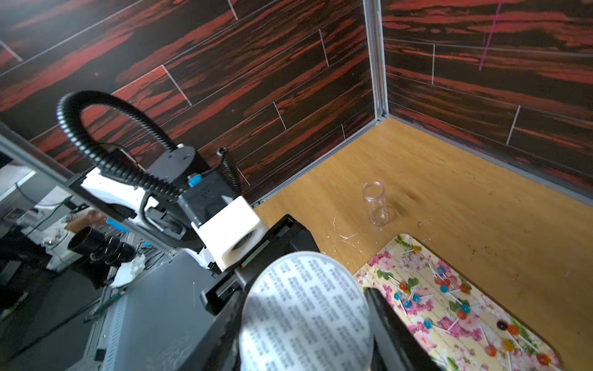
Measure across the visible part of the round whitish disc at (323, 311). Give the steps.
Actual size ≈ 4.7 cm
Endpoints: (242, 311), (368, 311)
Size in the image = 368 − 242 = 126 px
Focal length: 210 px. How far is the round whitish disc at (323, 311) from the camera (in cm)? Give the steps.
Distance = focal length × actual size ÷ size in the image = 210 × 4.7 ÷ 126 = 7.8 cm
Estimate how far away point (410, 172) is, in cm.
64.9
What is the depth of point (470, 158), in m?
0.61
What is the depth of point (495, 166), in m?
0.56
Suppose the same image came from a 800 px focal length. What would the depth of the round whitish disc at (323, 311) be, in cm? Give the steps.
Distance = focal length × actual size ÷ size in the image = 800 × 4.7 ÷ 126 = 29.8 cm
